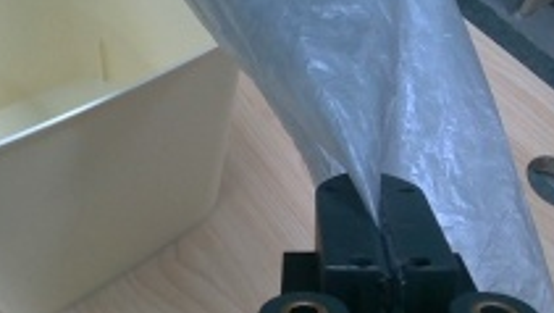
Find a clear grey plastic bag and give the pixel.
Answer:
(350, 38)

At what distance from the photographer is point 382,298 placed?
0.255 ft

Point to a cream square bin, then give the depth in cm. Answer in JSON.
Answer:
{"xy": [9, 117], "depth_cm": 38.2}

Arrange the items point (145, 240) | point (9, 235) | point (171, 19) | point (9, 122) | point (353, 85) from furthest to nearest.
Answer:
point (9, 122) → point (171, 19) → point (145, 240) → point (9, 235) → point (353, 85)

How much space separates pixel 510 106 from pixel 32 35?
1.160 feet

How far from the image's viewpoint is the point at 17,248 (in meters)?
0.242

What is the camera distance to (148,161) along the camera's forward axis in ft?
0.846

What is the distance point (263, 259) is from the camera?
33.9 cm

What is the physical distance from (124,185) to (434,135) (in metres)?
0.172

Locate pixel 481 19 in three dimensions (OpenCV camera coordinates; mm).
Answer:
(567, -377, 1559)

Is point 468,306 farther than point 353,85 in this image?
No

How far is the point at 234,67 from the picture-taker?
254 mm

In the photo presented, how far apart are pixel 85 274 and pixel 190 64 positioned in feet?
0.426

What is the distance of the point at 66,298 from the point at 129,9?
0.583ft

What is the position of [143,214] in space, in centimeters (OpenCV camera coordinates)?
(-6.6, 2.9, 28.9)

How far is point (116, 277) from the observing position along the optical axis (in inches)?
12.50

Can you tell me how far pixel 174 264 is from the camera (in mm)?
330

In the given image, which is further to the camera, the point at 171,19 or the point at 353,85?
the point at 171,19

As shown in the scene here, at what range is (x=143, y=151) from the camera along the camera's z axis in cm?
24.9
